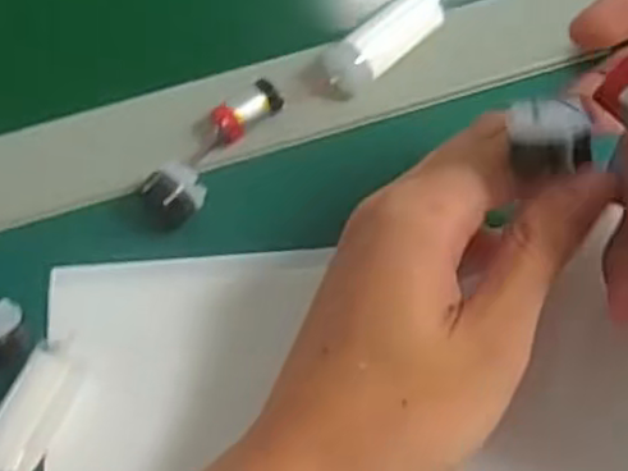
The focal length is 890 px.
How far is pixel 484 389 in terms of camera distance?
0.794 ft

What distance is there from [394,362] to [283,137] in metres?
0.14

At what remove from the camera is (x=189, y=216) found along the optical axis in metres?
0.33

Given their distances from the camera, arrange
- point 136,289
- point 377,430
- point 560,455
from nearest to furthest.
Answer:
point 377,430 → point 560,455 → point 136,289

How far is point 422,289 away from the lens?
0.782 feet

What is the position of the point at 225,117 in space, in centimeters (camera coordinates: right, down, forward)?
(-3.3, -4.5, 33.9)

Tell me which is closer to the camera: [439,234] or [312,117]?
[439,234]

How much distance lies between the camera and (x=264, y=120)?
0.35 m

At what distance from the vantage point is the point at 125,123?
13.78 inches

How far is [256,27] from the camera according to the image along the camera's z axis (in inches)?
18.56

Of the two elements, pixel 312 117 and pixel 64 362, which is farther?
pixel 312 117

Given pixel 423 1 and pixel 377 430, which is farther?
pixel 423 1

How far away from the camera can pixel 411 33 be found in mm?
355

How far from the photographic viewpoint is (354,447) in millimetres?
235

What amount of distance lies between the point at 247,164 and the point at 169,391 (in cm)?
9.5

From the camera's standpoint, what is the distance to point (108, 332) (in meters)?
0.31

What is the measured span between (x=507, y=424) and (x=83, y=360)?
0.14 m

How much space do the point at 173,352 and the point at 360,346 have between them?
0.10m

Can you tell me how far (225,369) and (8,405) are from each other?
0.07 meters

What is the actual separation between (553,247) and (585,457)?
0.08m

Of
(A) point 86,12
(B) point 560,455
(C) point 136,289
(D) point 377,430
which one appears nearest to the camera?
(D) point 377,430

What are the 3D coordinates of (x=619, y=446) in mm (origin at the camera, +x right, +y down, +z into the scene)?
(95, 66, 278)

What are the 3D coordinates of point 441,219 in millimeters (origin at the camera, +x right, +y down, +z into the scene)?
(35, -4, 242)
